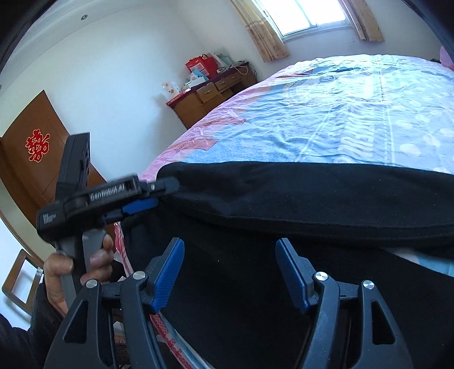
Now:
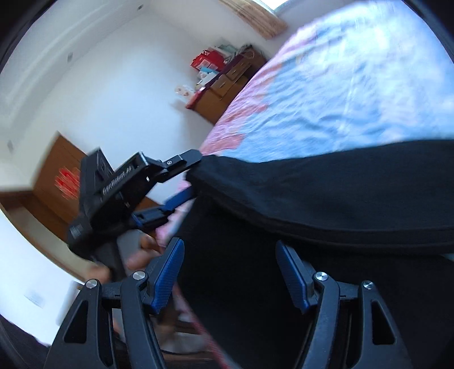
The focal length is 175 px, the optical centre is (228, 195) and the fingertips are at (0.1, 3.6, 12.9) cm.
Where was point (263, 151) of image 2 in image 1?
[232, 155]
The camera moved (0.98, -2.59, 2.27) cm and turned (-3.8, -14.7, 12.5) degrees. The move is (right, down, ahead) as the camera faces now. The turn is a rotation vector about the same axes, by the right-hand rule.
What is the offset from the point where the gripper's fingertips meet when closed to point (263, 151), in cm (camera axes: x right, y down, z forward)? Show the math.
In image 1: (232, 155)
Lens distortion: too large to triangulate
Estimated depth ≈ 24.7 cm
Right of the camera ≈ 5.0 cm
Down from the camera ≈ -6.5 cm
From the fingertips = (right, down, depth) - fingertips = (5.0, -6.5, 24.7) - (0.1, 3.6, 12.9) = (4.9, -10.1, 11.8) cm
Between the fingers? no
